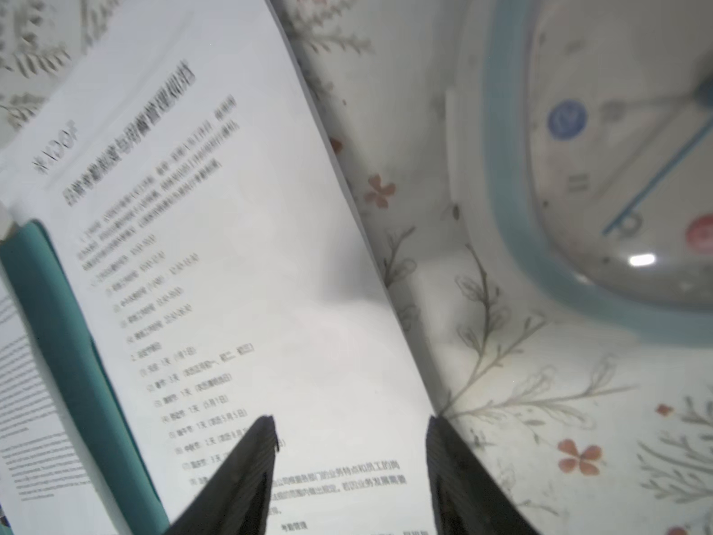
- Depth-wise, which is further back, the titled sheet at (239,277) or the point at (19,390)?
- the point at (19,390)
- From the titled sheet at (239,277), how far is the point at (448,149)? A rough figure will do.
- 10 centimetres
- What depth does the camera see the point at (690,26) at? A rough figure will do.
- 6 centimetres
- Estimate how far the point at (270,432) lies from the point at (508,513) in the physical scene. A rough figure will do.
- 6 centimetres
